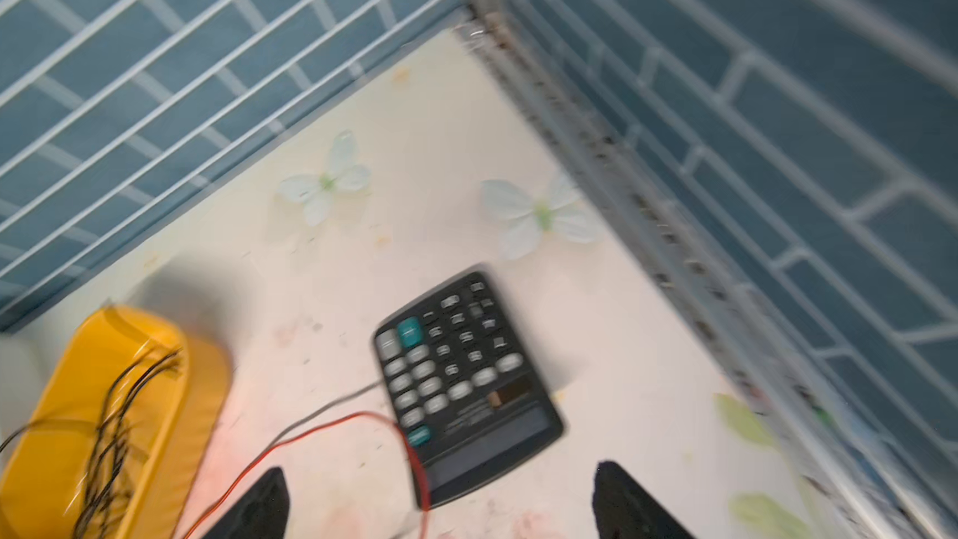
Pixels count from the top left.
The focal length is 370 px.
Query: How about the calculator, does it exceed 50 mm across? Yes or no?
Result: yes
Query: what depth is the yellow tub at
[millimeters] Number only.
Result: 350
Query: camera to the calculator distance pls
[millimeters] Number only.
Result: 281
Query: What distance is there between the calculator at x=477, y=415 and the yellow tub at x=26, y=530, in millimeters? Number only.
Result: 440
